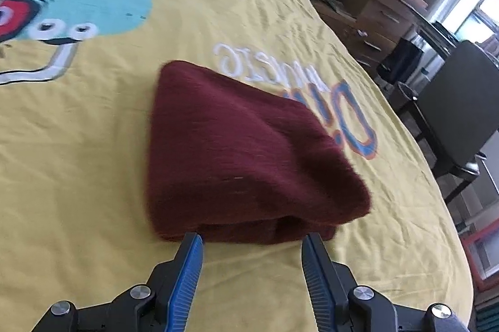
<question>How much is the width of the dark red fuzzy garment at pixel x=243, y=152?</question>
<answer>0.225m.</answer>
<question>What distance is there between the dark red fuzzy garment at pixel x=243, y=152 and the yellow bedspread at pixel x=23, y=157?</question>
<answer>0.276m.</answer>
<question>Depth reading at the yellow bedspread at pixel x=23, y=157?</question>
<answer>0.256m.</answer>
